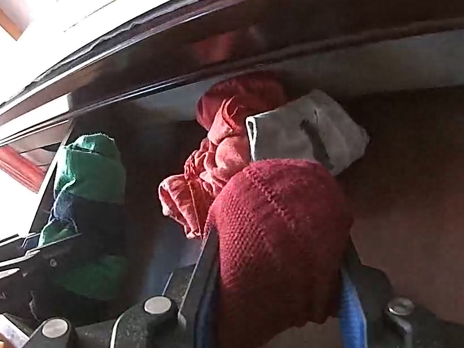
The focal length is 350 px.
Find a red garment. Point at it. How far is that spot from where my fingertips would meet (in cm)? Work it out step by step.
Where the fingertips would meet: at (278, 245), depth ≈ 12.9 cm
Red garment: at (279, 218), depth ≈ 9.3 cm
Forward = object depth - fingertip depth = 9.3 - 12.9 = -3.6 cm
Right of the fingertips ≈ 0.0 cm
Down from the fingertips ≈ -1.8 cm
Straight-line distance = sqrt(forward^2 + right^2 + down^2) = sqrt((-3.6)^2 + 0.0^2 + (-1.8)^2) = 4.0 cm
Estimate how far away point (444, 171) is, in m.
0.22
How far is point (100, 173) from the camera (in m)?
0.20
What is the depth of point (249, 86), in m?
0.26
